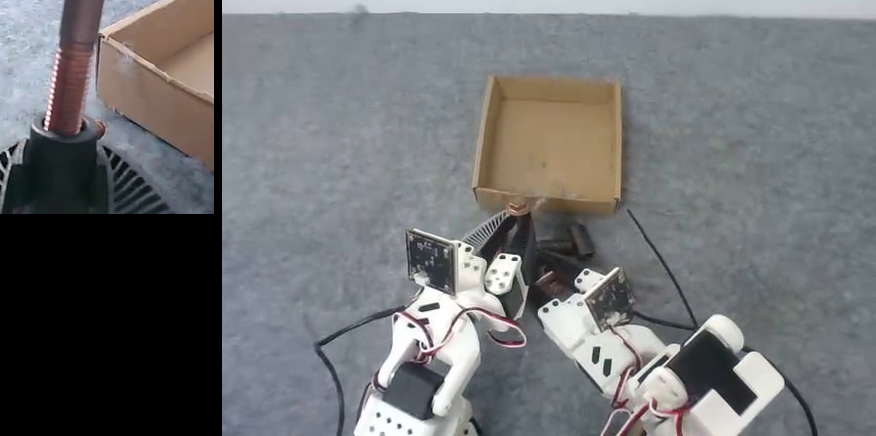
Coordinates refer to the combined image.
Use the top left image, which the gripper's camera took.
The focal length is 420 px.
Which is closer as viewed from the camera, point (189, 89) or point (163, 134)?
point (189, 89)

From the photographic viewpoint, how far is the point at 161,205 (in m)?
0.094

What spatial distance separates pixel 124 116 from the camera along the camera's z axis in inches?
9.35

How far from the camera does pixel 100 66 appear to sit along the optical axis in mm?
230

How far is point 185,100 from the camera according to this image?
0.644ft

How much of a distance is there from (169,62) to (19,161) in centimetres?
18.4

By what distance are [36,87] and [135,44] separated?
67 millimetres

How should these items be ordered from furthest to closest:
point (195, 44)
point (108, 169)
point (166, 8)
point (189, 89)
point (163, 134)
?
point (195, 44)
point (166, 8)
point (163, 134)
point (189, 89)
point (108, 169)

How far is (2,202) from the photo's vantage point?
0.310 feet

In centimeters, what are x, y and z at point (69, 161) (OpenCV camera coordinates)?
(-1.0, 1.4, 11.1)

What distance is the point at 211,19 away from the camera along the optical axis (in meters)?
0.297

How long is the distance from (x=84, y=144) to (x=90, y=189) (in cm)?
1.6

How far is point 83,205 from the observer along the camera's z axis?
0.392 ft

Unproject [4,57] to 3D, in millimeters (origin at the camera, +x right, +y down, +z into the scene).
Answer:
(-70, -33, 287)

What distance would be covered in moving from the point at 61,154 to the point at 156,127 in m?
0.117

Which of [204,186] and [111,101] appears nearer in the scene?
[204,186]

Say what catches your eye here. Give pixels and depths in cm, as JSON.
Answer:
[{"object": "black sleeve", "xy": [60, 191], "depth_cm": 11.5}, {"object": "copper-coloured bolt", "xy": [76, 36], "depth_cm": 10.4}]

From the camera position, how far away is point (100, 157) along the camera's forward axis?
4.55 inches
